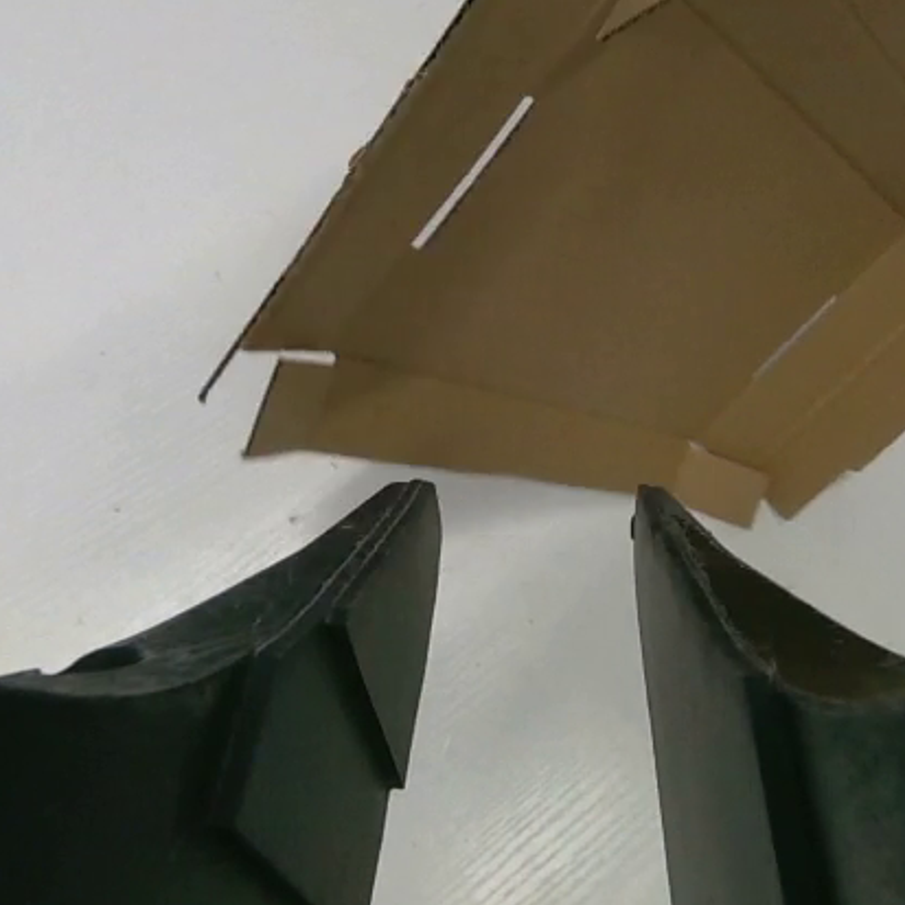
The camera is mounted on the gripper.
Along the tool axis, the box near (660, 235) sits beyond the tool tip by 5in.
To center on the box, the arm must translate right.
